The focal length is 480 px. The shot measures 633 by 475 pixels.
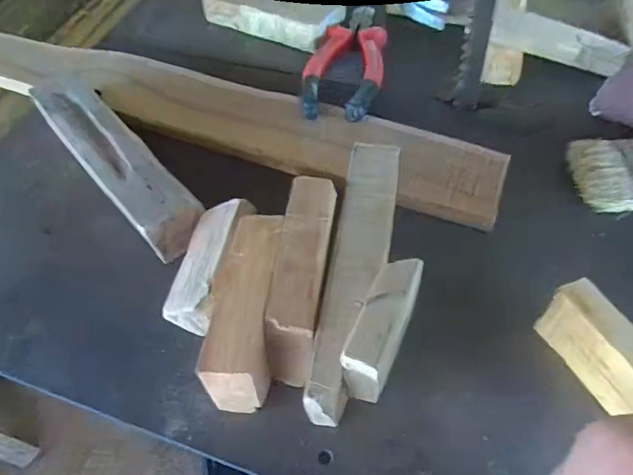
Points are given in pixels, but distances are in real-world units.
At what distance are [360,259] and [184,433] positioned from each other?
13.7cm

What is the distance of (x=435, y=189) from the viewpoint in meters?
0.337

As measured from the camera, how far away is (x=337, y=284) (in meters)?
0.247

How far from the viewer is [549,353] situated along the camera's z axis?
0.923 feet

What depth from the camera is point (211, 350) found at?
0.226m

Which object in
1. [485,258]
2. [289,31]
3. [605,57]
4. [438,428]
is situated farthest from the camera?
[289,31]

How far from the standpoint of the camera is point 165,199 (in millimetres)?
302

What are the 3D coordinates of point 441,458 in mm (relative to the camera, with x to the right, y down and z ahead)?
(65, 116, 253)

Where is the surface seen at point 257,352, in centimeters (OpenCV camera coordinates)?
(-2.9, 5.5, 23.0)

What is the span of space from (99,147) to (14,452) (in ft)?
2.852

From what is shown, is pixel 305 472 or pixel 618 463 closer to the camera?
pixel 618 463

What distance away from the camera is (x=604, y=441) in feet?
0.633

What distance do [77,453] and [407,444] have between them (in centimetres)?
94.3

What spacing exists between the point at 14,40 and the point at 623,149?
1.814 ft

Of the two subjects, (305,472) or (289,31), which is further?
(289,31)

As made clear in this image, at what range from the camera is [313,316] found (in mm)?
236

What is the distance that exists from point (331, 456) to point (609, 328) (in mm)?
154

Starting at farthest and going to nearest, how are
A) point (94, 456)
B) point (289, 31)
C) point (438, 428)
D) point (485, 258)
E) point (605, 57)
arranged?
point (94, 456) > point (289, 31) > point (605, 57) > point (485, 258) > point (438, 428)

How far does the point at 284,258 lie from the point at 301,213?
0.031 meters

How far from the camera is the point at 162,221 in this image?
0.982 feet

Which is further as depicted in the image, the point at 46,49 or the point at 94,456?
the point at 94,456

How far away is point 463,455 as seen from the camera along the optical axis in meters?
0.253

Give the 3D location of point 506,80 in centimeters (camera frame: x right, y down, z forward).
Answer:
(16.3, -13.5, 41.7)
